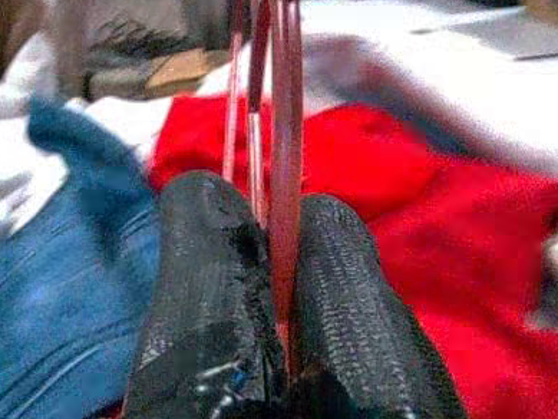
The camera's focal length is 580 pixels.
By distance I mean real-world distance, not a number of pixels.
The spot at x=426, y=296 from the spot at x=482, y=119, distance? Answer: Best guess: 8.8 cm.
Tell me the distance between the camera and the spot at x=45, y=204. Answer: Approximately 30.5 cm.
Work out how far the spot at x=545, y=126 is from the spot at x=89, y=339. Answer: Looks like 21.9 cm.
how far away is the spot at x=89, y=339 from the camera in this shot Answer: Looks like 20.4 cm.
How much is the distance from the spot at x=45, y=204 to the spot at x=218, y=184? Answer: 25.1 cm or so.
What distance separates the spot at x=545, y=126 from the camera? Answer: About 27.6 cm.
